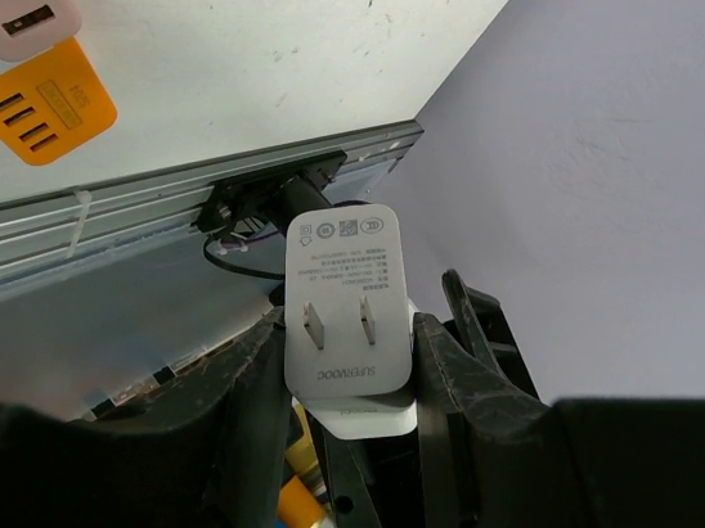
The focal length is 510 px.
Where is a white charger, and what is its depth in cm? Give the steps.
Position in the image: (347, 368)
Endpoints: (286, 325), (409, 319)
Apparent size = sqrt((409 - 286)^2 + (325 - 319)^2) = 123 px
True size ≈ 3.2 cm
Depth = focal length * true size / apparent size = 510 * 3.2 / 123 = 13.3 cm
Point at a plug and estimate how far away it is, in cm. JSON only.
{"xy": [25, 12], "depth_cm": 13.0}
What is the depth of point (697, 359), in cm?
65.7
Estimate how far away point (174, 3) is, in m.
0.260
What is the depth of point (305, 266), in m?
0.137
